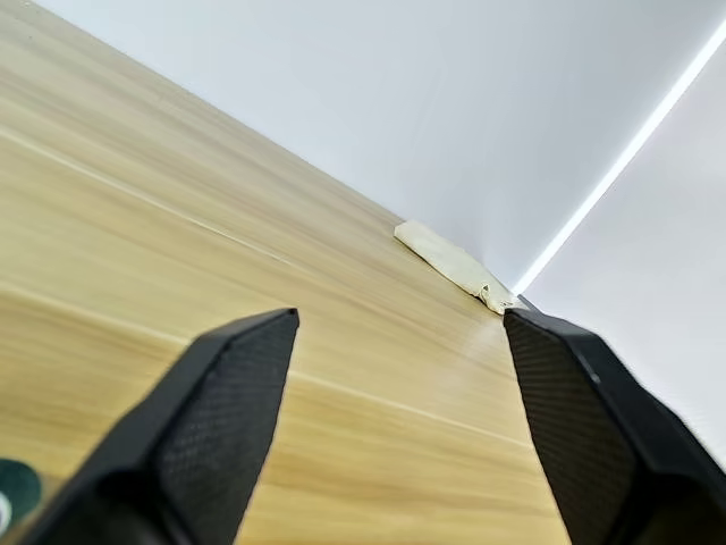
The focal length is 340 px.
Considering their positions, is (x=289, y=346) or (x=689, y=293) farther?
(x=689, y=293)

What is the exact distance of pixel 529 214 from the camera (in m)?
0.785

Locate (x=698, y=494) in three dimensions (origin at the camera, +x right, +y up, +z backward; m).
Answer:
(0.045, -0.027, -0.045)

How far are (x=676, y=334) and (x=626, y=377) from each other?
75.9 cm

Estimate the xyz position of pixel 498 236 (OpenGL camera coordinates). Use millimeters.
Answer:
(307, 126, -796)

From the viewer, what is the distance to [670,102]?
71.6 centimetres

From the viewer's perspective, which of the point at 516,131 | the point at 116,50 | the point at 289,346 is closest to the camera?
the point at 289,346

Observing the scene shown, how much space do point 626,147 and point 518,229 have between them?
0.282 m

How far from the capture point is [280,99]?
0.569m

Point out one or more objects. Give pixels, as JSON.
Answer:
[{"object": "pale flat scrap", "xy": [450, 258]}]

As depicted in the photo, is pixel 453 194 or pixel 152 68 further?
pixel 453 194

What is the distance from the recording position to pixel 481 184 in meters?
0.723

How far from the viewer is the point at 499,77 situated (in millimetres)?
628

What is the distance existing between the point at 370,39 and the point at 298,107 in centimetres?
15.4

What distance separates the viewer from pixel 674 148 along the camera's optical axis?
700 mm

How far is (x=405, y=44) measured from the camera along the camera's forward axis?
0.564 m

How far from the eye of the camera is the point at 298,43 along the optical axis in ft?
1.748

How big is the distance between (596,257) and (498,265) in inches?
7.90
